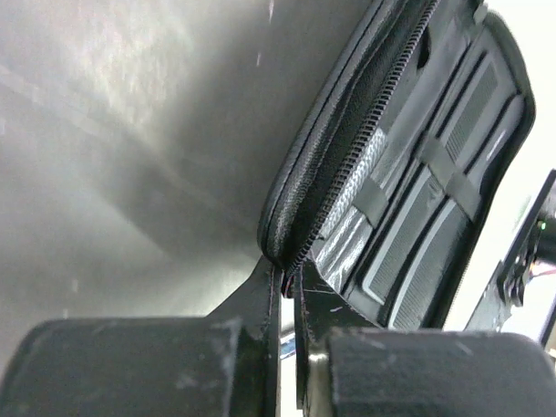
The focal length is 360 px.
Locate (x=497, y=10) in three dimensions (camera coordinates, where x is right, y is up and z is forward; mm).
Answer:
(145, 131, 231)

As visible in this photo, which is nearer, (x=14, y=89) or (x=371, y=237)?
(x=14, y=89)

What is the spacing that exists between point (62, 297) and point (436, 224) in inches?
7.87

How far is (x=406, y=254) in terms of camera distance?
20.7 cm

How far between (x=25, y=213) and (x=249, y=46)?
0.289 feet

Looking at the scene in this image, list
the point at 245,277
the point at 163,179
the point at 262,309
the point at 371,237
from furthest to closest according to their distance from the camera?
the point at 371,237 → the point at 245,277 → the point at 163,179 → the point at 262,309

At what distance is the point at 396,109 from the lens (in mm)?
181

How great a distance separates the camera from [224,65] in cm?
12.3

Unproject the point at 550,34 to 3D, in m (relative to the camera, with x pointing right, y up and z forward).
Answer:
(0.247, 0.158, 0.316)

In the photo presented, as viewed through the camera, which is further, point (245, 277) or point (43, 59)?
point (245, 277)

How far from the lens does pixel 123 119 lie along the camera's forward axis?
106 millimetres

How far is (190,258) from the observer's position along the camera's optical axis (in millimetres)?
132

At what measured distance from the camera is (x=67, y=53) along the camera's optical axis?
3.66 inches

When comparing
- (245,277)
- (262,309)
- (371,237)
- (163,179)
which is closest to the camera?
(262,309)

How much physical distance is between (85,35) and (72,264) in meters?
0.064

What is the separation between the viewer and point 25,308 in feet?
0.329

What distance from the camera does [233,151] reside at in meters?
0.133

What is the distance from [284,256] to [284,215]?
1.5cm

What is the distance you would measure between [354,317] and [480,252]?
0.326m

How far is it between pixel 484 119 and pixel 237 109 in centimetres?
19.4

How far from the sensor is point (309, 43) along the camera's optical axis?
0.144 metres

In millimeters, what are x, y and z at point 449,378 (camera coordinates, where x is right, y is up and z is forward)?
(15, -15, 30)
